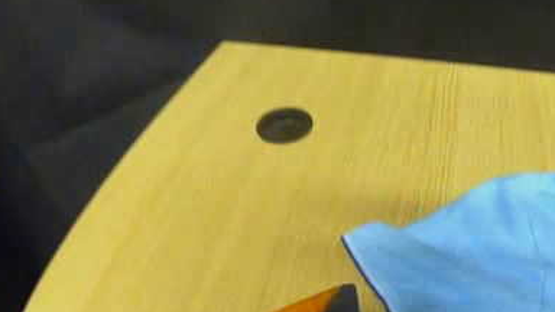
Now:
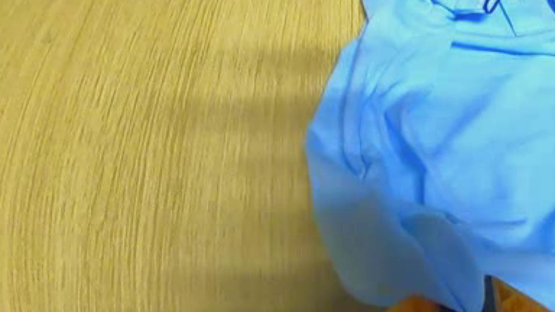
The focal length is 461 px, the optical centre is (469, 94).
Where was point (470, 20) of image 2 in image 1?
out of view
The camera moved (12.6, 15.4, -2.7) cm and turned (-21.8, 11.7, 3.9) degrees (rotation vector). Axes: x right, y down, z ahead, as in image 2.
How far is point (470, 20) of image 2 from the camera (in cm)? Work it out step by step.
Match in image 1: out of view, so can't triangulate
Depth ≈ 33.8 cm
